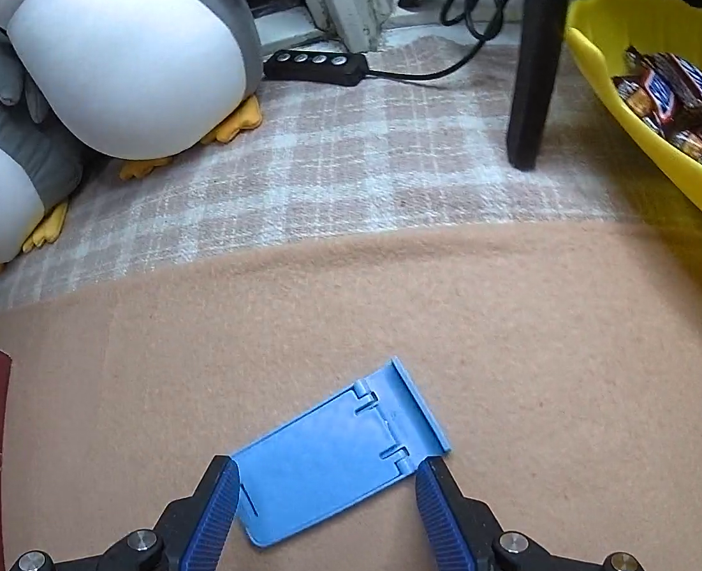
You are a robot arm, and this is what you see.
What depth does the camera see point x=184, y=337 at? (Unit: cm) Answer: about 16.1 centimeters
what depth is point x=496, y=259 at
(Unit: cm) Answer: about 14.2 centimeters
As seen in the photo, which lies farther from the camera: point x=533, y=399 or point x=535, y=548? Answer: point x=533, y=399
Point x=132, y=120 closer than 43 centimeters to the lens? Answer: yes
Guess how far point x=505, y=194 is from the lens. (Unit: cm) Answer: about 15.3 centimeters
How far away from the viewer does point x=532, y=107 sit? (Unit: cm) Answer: about 13.8 centimeters
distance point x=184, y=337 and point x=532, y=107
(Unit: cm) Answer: about 17.7 centimeters
